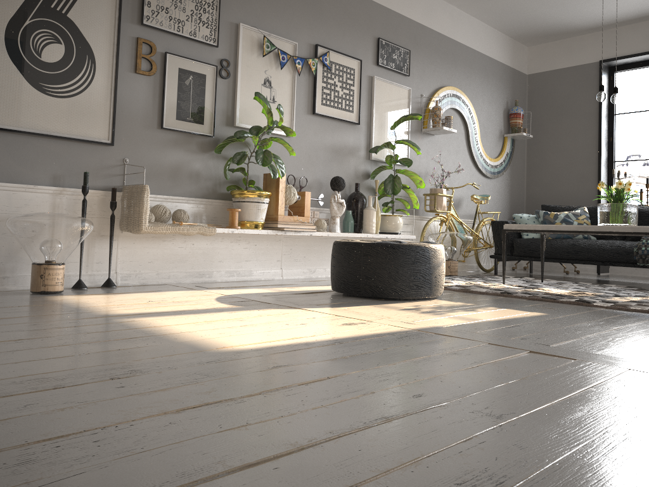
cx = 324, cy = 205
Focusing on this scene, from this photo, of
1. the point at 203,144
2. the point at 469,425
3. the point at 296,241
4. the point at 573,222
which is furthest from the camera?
the point at 573,222

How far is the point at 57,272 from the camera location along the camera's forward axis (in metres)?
3.02

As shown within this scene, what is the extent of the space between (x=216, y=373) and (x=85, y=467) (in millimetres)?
614

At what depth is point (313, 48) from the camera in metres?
4.82

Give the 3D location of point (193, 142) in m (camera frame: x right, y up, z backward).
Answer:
(-0.93, 0.44, -3.99)

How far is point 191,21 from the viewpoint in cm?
396

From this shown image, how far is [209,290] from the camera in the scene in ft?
11.3

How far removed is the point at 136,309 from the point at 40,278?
76 cm

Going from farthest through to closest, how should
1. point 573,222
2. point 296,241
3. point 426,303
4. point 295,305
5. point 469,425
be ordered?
point 573,222 > point 296,241 > point 426,303 > point 295,305 > point 469,425

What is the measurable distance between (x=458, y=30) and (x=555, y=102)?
1.83m

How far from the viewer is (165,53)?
3825 mm

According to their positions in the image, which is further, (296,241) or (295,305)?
(296,241)

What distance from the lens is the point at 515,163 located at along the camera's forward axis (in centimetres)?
734

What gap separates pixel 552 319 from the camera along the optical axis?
9.00ft

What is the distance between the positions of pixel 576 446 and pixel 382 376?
557 millimetres

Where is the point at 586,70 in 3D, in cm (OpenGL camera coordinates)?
(329, 169, -703)

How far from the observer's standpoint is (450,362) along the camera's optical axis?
1725 mm

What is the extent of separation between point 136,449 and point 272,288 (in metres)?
2.79

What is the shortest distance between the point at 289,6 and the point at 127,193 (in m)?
2.13

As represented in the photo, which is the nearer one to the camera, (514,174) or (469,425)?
(469,425)

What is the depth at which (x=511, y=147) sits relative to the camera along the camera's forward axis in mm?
7194

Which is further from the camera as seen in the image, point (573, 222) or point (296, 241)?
point (573, 222)

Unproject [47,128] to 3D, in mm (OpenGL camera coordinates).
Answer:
(-1624, 449, -3284)
